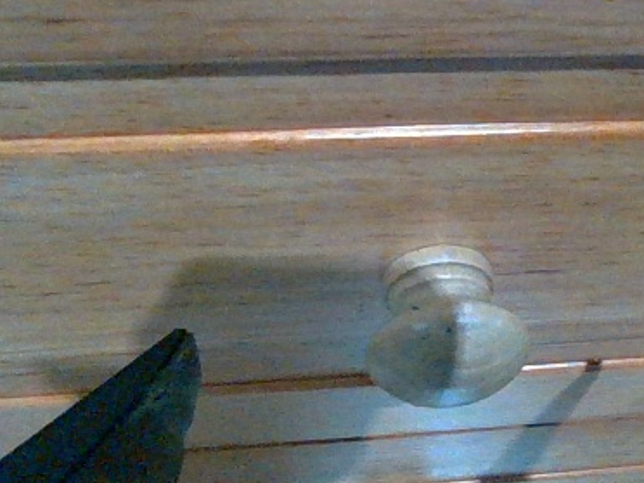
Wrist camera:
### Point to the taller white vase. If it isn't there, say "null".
null

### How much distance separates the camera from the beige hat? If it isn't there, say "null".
null

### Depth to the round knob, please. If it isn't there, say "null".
approximately 9.3 cm

